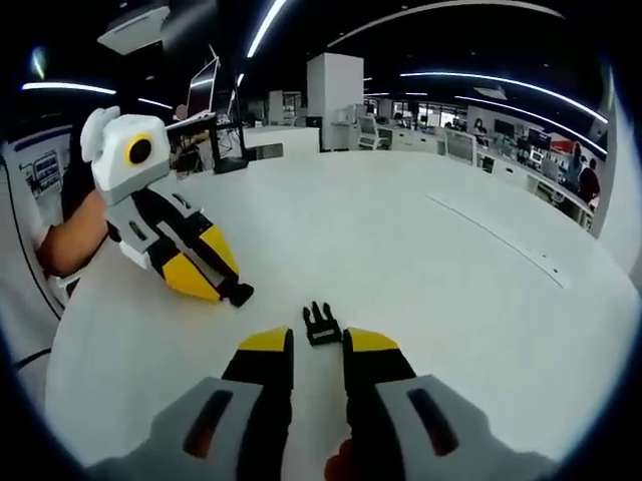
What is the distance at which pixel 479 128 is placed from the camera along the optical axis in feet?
10.44

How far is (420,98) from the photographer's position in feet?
13.24

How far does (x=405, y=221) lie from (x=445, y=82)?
5.64 metres

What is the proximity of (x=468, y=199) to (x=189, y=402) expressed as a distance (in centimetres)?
48.2

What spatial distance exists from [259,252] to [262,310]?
3.00 inches

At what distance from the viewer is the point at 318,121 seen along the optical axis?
414.8 cm

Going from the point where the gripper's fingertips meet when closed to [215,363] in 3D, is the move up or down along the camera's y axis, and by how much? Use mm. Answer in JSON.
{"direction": "down", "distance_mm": 21}

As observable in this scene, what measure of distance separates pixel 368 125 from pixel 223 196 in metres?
3.32

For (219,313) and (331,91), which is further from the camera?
(331,91)

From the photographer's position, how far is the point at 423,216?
29.3cm

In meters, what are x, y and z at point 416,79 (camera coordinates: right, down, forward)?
(2.445, -4.136, 3.782)

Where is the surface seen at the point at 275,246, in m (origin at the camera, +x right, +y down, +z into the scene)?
(-0.047, 0.003, 0.220)

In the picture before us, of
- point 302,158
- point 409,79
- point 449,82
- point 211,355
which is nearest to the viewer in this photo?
point 211,355

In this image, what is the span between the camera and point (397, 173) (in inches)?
19.46

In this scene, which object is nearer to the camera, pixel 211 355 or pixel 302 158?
pixel 211 355

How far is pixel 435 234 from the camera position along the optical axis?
0.25 meters

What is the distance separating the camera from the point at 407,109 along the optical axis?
4340 millimetres

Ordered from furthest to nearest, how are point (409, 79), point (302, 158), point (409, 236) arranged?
point (409, 79) > point (302, 158) > point (409, 236)

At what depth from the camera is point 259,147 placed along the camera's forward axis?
6.042ft

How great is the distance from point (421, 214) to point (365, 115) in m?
3.94

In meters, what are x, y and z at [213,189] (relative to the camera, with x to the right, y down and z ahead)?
(-0.216, -0.108, 0.385)

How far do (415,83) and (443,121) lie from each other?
4.041 ft

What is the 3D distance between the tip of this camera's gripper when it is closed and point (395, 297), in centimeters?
6.2

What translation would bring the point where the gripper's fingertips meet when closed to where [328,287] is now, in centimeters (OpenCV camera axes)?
(-0.4, -2.0, 4.4)

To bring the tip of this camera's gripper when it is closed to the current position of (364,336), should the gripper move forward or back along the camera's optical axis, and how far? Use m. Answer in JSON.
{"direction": "back", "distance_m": 0.026}

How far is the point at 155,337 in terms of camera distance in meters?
0.11

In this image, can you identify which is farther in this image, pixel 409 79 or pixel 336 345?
pixel 409 79
